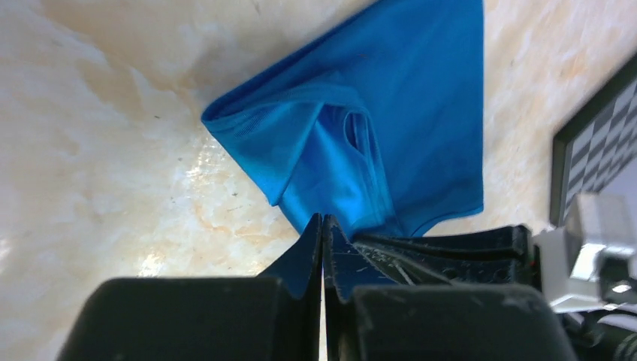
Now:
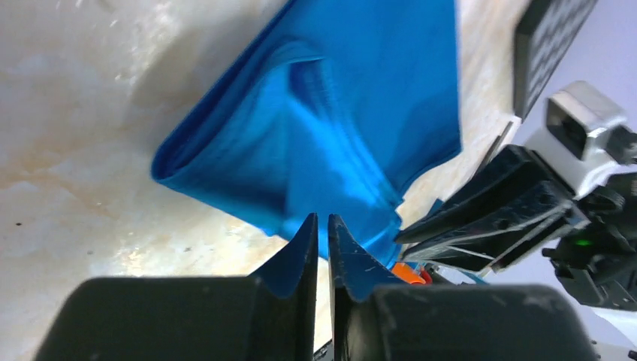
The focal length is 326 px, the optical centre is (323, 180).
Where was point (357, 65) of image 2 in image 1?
[400, 106]
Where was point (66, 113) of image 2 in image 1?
[212, 59]
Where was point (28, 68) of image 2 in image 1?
[207, 28]
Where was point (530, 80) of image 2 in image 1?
[567, 191]
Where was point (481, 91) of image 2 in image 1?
[513, 181]
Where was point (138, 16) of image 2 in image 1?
[272, 20]
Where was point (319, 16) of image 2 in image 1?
[381, 59]
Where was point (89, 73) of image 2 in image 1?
[234, 42]
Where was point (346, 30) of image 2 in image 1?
[398, 76]
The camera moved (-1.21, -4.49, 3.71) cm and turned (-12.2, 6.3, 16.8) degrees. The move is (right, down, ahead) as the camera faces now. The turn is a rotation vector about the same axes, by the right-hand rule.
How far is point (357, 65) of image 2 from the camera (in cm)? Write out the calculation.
Match in image 1: (400, 106)
Lens distortion: small
With the camera's turn undone = (400, 106) rotated by (12.2, -6.3, -16.8) degrees = (331, 15)
Disparity in y = 15 − 65 = -50 px
Pixels from centre = 15 − 180 = -165 px
Depth = (focal length × move down − pixels from centre × move ahead) / disparity = (326 × (-4.49) − (-165) × 3.71) / (-50) = (-1463.74 − (-612.15)) / (-50) = -851.59 / (-50) = 17.0 cm
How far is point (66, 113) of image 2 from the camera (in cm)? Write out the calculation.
Match in image 1: (212, 59)
Lens distortion: small
With the camera's turn undone = (212, 59) rotated by (12.2, -6.3, -16.8) degrees = (110, 15)
Disparity in y = 15 − 113 = -98 px
Pixels from centre = 15 − 180 = -165 px
Depth = (focal length × move down − pixels from centre × move ahead) / disparity = (326 × (-4.49) − (-165) × 3.71) / (-98) = (-1463.74 − (-612.15)) / (-98) = -851.59 / (-98) = 8.7 cm
